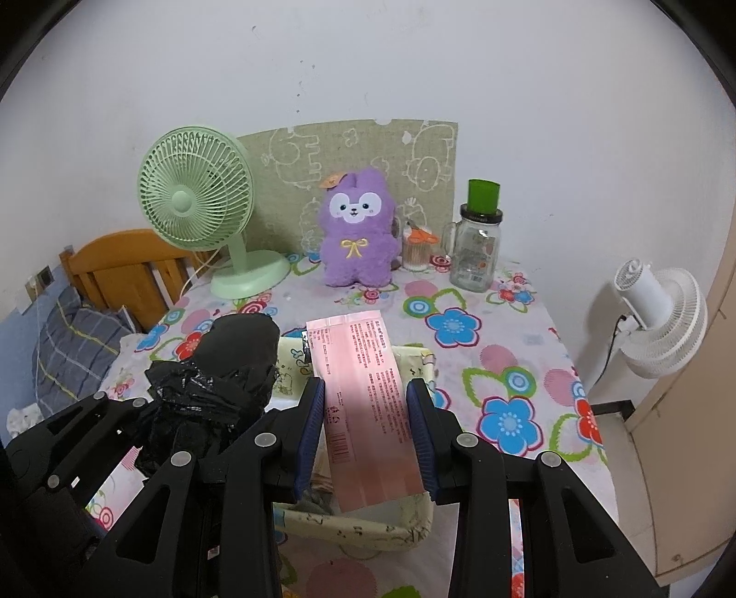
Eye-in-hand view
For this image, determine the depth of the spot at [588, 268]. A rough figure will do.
54 centimetres
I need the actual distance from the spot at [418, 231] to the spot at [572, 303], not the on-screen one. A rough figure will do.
49 centimetres
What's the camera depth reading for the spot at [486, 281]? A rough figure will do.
45 centimetres
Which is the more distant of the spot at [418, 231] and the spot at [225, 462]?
The spot at [418, 231]
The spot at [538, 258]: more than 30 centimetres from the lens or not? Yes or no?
Yes
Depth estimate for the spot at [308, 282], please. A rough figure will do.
52 centimetres
